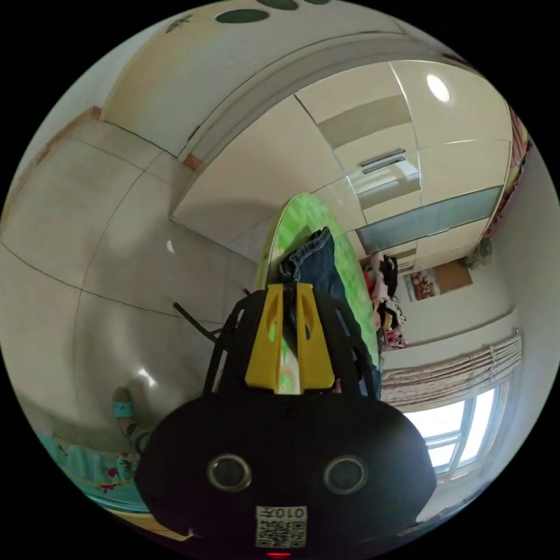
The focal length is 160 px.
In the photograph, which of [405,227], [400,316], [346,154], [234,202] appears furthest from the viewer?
[400,316]

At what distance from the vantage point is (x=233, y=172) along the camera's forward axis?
0.563 metres

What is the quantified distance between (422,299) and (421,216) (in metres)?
1.526

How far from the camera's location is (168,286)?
696mm

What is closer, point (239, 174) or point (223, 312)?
point (239, 174)

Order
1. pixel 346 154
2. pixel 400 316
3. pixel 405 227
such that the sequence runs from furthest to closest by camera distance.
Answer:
pixel 400 316 > pixel 405 227 > pixel 346 154

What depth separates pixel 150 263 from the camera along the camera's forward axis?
2.066 ft

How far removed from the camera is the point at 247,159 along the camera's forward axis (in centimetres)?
51.6

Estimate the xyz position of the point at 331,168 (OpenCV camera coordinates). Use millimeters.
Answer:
(215, -500, 576)

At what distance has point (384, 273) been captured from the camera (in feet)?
4.177

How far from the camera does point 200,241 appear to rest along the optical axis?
2.977 ft

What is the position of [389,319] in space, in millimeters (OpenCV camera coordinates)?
(1318, 412, 1713)

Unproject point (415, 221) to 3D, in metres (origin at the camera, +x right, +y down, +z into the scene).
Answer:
(1.004, -0.480, 0.930)

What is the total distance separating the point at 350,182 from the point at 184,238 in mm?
934

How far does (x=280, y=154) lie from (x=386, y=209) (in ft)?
2.453

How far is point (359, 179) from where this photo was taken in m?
0.644

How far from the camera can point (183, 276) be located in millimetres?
779

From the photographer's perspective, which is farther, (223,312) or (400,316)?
(400,316)

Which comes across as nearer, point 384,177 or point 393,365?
point 384,177

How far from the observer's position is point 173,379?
591mm

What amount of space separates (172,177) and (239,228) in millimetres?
597

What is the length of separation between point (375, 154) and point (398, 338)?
89.32 inches

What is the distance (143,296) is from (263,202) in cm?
71.2
